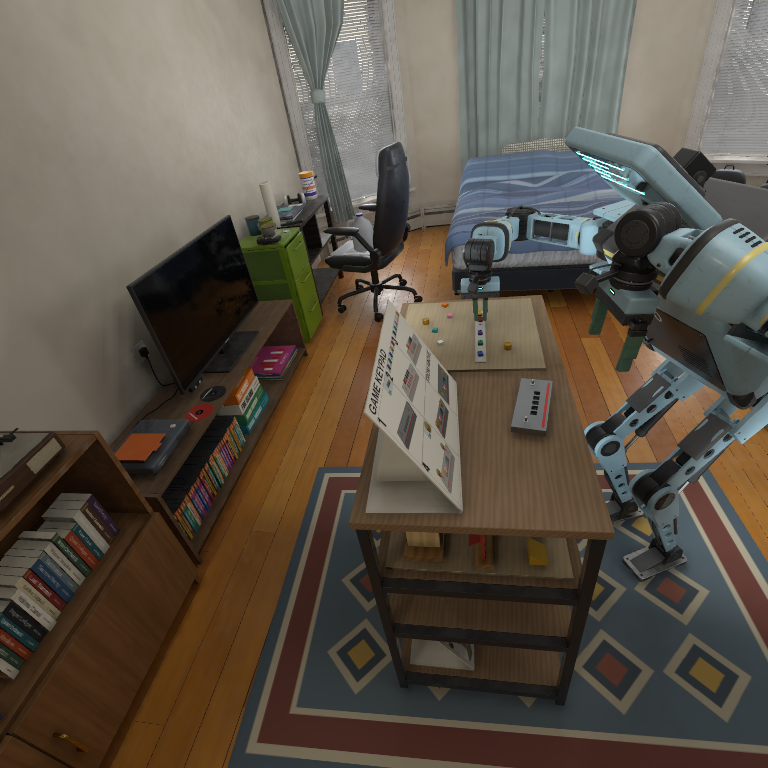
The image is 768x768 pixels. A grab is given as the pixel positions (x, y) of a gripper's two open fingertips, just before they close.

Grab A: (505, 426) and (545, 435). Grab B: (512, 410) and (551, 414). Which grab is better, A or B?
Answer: B

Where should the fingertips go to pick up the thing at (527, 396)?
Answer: [[513, 405], [552, 410]]

